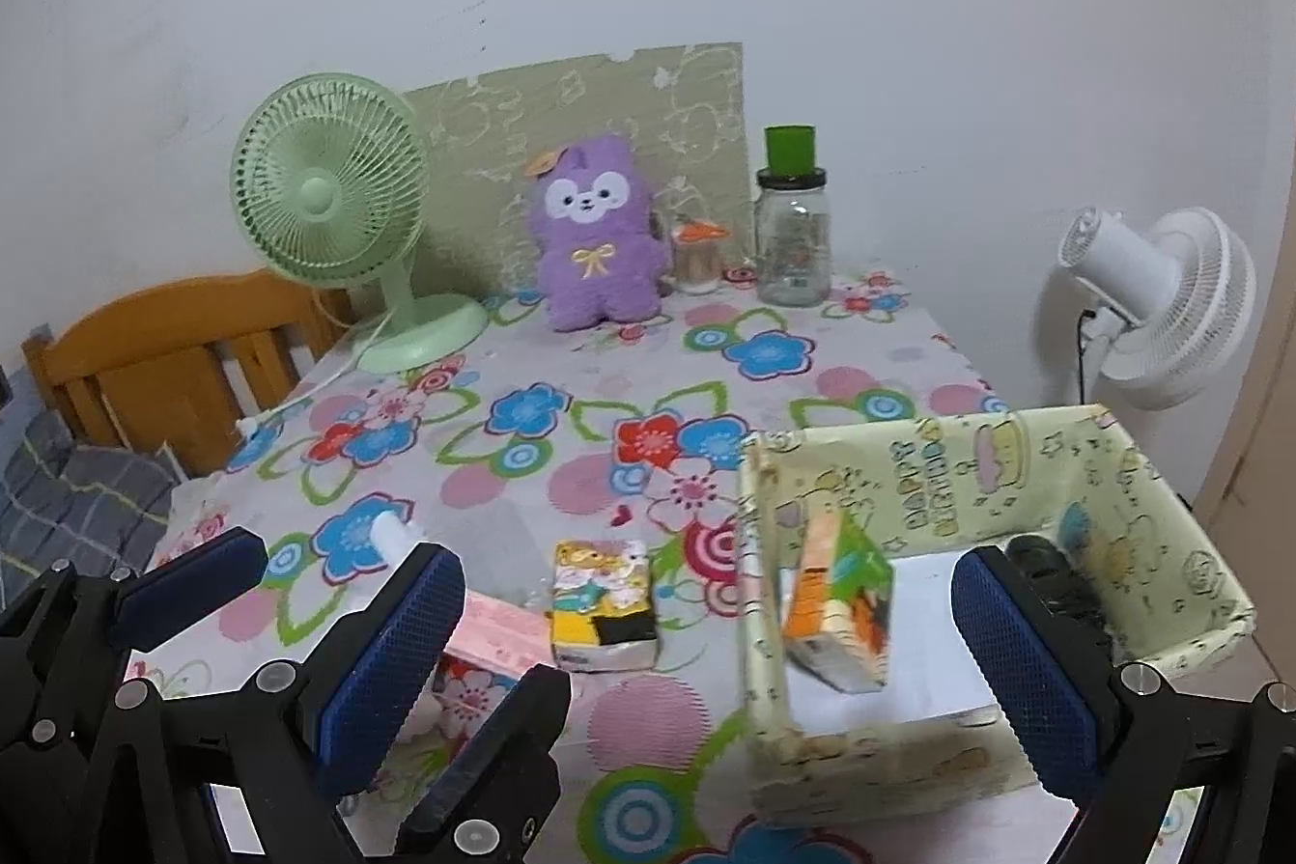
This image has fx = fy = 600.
- Suppose the pink pack at (494, 633) and the purple plush traded spots. Would the pink pack at (494, 633) then be nearer the camera than the purple plush?
= no
- If the yellow tissue pack at (605, 604) is ranked as less distant from the camera than the purple plush, is that ranking wrong or correct?
= correct
- When sorting by increasing size, is it an error if the yellow tissue pack at (605, 604) comes later than the purple plush?
= yes
- If you stood where the camera is, facing the same way, which way, left or right, would you turn your head to look straight at the pale green paper box at (953, 455)?
= right
- Claim one: the yellow tissue pack at (605, 604) is longer than the purple plush. Claim two: the yellow tissue pack at (605, 604) is shorter than the purple plush. Which one can be accepted, claim two or claim one?
= claim two
